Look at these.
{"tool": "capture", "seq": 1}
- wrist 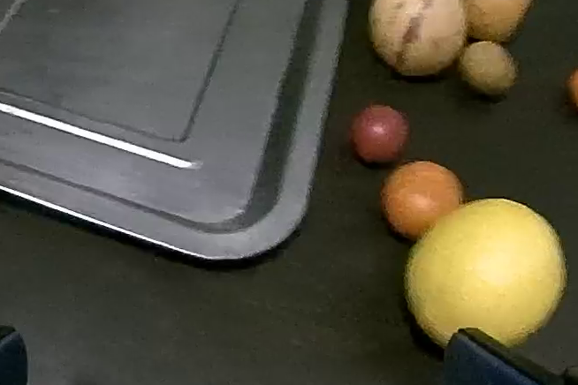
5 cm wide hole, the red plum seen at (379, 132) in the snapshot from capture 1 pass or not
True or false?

true

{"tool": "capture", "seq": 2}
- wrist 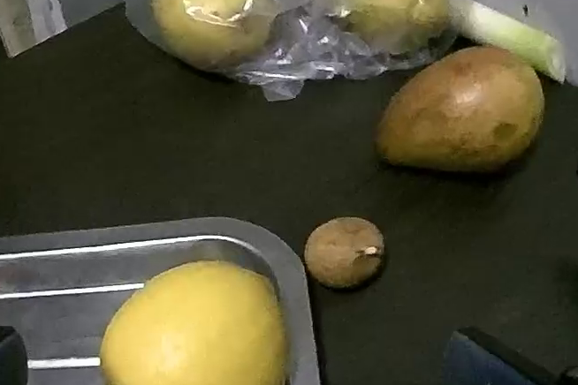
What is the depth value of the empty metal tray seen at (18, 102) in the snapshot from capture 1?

26.9 cm

